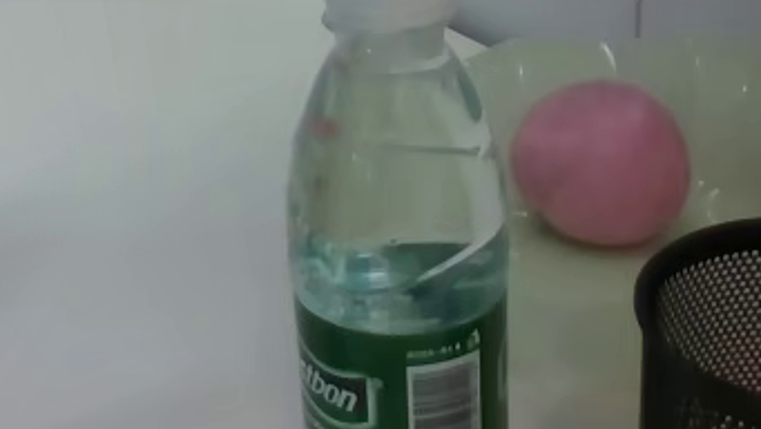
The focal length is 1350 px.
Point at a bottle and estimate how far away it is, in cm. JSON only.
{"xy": [396, 177], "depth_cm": 34.5}
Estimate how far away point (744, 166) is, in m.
0.541
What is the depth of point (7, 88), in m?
0.742
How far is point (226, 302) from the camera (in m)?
0.527
